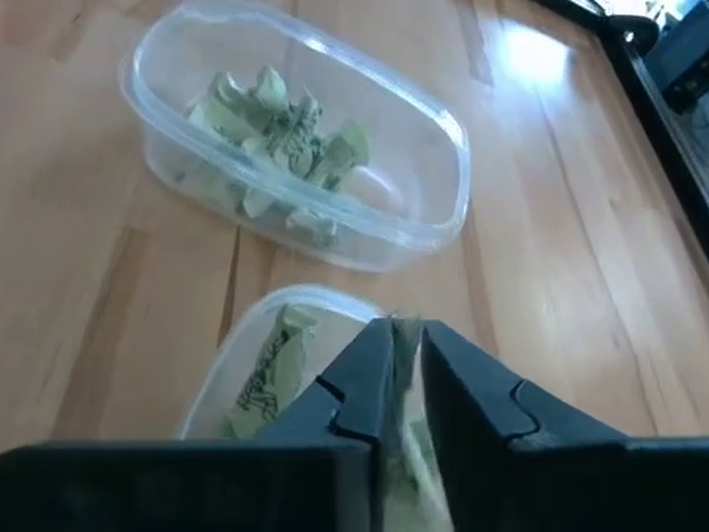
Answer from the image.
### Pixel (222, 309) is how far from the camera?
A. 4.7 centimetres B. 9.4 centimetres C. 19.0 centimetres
C

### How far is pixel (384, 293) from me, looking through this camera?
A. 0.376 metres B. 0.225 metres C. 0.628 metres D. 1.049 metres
B

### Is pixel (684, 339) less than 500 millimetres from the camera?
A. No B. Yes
B

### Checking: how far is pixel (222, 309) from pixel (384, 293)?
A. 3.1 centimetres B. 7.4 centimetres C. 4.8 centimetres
B

